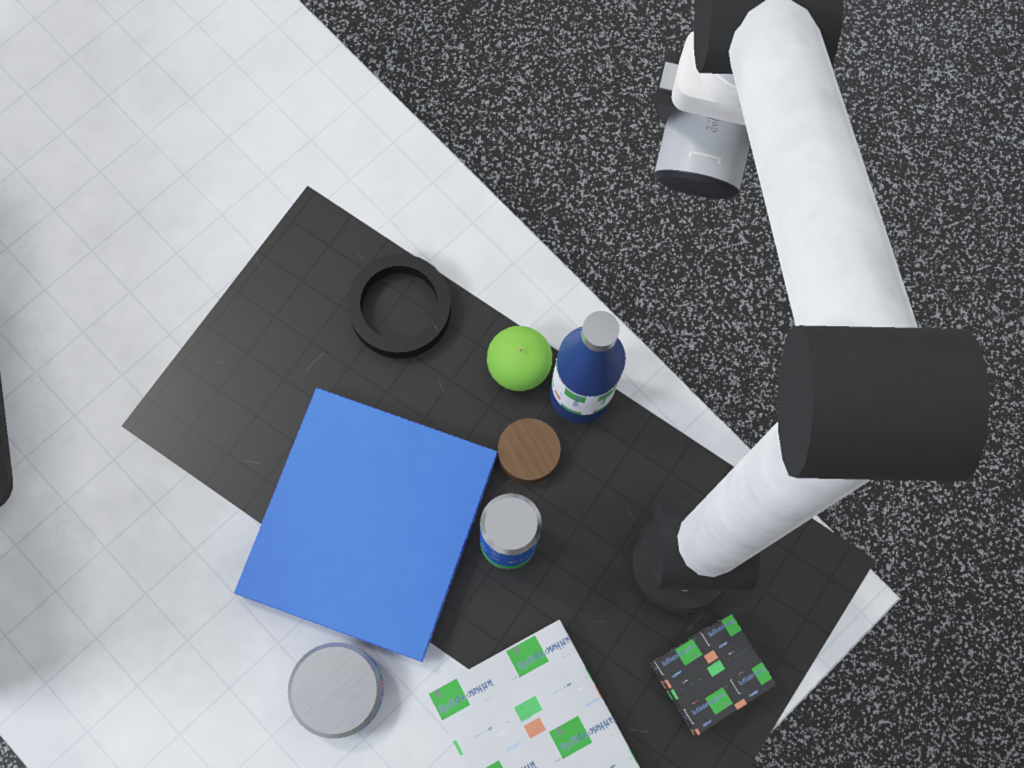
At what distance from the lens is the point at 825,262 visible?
64.7cm

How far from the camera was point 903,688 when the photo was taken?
79.92 inches

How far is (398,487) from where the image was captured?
4.032 feet

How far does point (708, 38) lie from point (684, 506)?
16.97 inches

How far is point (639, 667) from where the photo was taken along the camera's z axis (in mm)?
1221

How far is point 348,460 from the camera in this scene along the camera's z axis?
48.59 inches

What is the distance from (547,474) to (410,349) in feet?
0.590

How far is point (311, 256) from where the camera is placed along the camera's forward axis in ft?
4.298

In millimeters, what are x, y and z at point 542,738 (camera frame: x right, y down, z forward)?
(28, 322, 1183)

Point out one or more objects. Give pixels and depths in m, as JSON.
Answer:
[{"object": "can", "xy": [509, 530], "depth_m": 1.115}]

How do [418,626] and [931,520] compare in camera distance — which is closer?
[418,626]

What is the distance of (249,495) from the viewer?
125.2cm

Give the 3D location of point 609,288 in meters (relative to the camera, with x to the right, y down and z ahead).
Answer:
(0.163, -0.159, 2.174)

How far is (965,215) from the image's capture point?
221.9 cm

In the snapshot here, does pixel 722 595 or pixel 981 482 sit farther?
pixel 981 482

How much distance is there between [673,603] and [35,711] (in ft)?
1.957

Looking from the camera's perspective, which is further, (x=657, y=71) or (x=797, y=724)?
(x=657, y=71)

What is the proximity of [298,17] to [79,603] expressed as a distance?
63.7 centimetres
